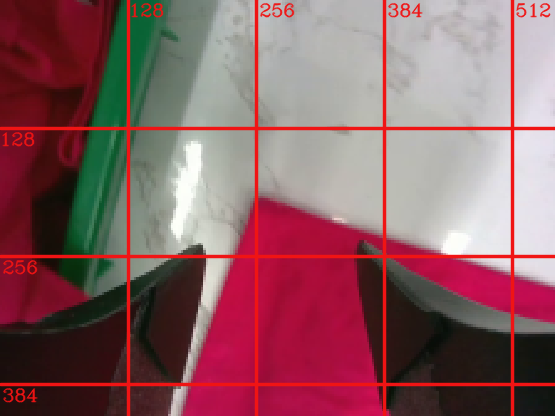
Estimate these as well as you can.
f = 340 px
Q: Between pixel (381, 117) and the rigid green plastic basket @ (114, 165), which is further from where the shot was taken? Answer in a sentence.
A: Looking at the rigid green plastic basket @ (114, 165) and pixel (381, 117), the one further back is pixel (381, 117).
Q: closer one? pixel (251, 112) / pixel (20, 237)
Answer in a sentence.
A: In the depth comparison of pixel (251, 112) and pixel (20, 237), the closer one is pixel (20, 237).
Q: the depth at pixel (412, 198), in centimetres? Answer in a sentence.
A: The distance from the camera to pixel (412, 198) is 20.3 centimetres.
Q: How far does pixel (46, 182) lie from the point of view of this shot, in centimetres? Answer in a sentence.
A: From the lens, pixel (46, 182) is about 12.9 centimetres away.
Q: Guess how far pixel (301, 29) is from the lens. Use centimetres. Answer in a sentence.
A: Pixel (301, 29) is at a depth of 17.4 centimetres.
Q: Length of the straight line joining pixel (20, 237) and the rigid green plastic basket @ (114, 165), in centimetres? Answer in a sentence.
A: The actual distance between pixel (20, 237) and the rigid green plastic basket @ (114, 165) is close to 3.9 centimetres.
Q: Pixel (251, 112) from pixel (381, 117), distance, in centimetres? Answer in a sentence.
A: The distance from pixel (251, 112) to pixel (381, 117) is 7.2 centimetres.
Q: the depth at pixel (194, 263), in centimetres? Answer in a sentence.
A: Judging by eye, pixel (194, 263) is 13.0 centimetres from the camera.
